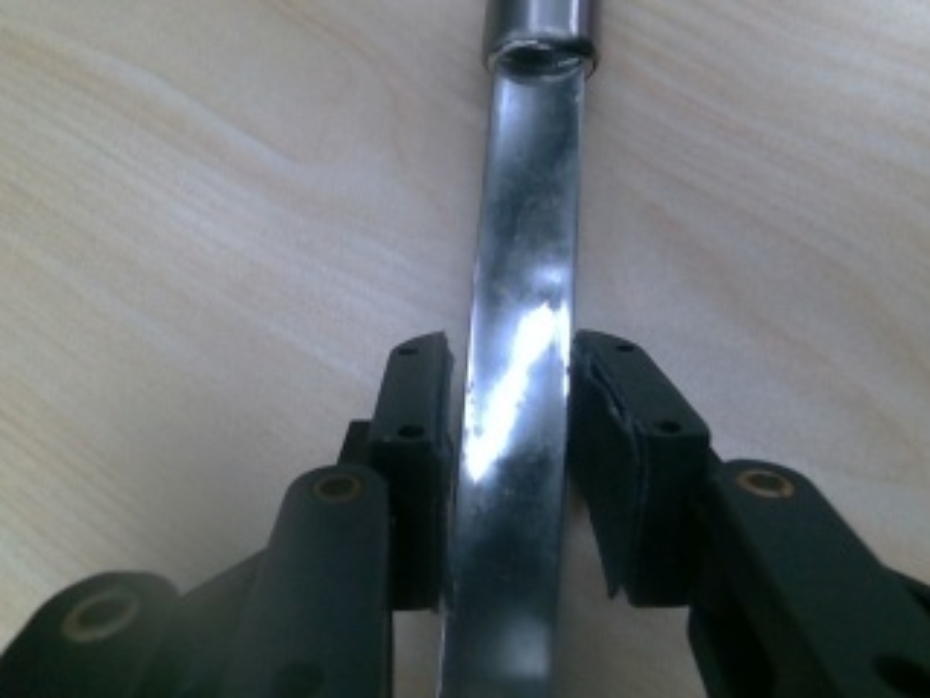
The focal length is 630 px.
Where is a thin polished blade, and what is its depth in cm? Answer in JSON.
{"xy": [501, 597], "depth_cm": 7.8}
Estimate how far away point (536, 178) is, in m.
0.092
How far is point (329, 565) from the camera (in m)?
0.057
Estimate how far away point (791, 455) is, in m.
0.110
